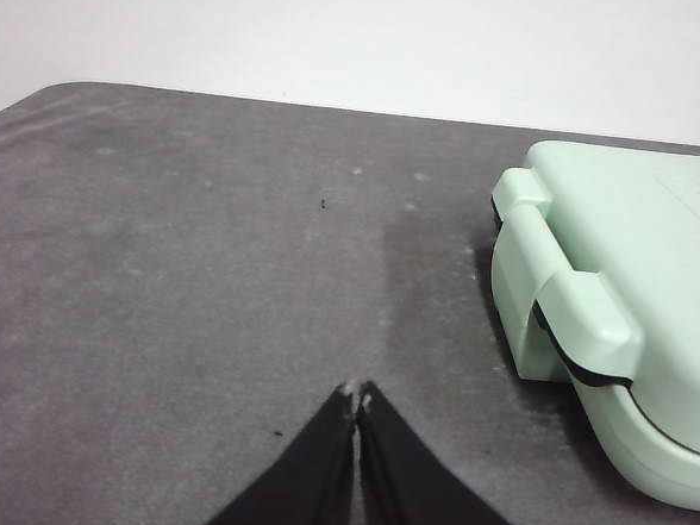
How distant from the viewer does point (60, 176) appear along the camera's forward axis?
0.451 metres

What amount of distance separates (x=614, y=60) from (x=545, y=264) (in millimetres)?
510

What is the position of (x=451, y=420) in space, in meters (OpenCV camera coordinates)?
(0.051, 0.080, 0.271)

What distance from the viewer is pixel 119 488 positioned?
0.224 meters

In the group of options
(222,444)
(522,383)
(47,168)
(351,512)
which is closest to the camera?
(351,512)

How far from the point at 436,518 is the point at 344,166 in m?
0.482

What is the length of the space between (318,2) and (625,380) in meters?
0.557

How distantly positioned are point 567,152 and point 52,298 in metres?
0.336

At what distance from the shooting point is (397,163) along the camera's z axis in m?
0.555

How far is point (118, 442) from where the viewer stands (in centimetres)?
24.2

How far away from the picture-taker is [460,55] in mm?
657

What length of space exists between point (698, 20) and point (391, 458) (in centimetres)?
74.7

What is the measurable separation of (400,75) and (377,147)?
0.137 metres

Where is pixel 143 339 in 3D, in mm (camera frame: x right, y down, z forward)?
(-113, 43, 299)

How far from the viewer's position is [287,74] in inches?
26.48

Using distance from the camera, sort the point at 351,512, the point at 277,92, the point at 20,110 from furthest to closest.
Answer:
the point at 277,92 > the point at 20,110 > the point at 351,512

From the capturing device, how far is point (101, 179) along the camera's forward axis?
1.492 feet

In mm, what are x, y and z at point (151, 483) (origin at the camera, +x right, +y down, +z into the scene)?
(-83, 93, 227)

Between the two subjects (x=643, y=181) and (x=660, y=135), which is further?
(x=660, y=135)

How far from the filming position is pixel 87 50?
65.9 cm

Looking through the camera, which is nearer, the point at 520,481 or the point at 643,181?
the point at 520,481

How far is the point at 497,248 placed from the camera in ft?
1.108

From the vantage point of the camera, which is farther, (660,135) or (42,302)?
(660,135)
